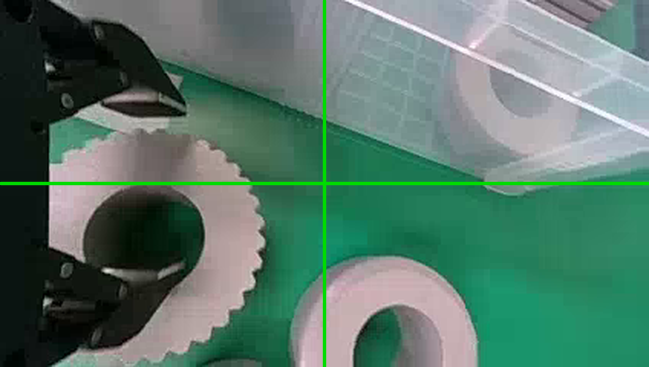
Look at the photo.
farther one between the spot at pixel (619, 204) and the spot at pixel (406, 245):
the spot at pixel (619, 204)
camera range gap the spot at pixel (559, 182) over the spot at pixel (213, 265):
70 mm
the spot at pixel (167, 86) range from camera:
141 mm
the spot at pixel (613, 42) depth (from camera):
227 mm
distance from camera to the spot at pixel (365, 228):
230 mm
